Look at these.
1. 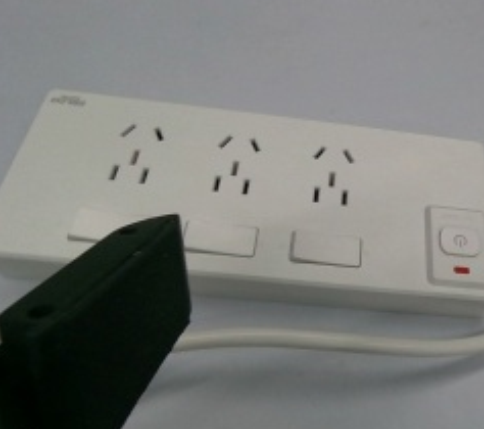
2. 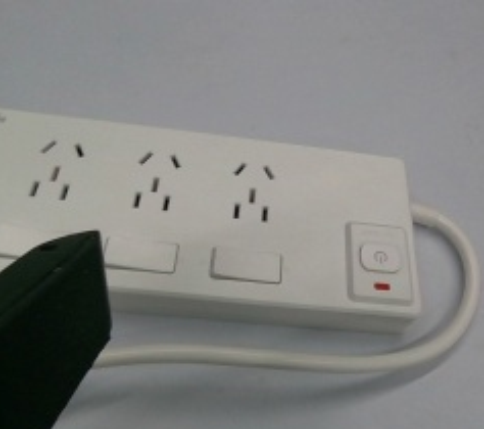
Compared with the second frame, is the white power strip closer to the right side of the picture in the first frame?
Yes.
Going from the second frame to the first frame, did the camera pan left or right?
Left.
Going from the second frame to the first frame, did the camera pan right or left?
Left.
